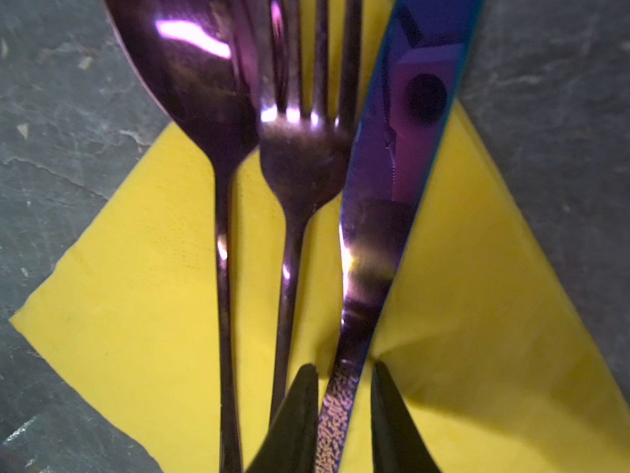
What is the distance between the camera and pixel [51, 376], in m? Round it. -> 0.18
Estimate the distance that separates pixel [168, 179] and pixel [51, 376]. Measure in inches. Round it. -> 6
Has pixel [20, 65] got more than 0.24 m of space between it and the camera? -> No.
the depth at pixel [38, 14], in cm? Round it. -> 9
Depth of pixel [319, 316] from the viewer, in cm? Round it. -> 9
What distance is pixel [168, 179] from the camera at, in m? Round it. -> 0.10
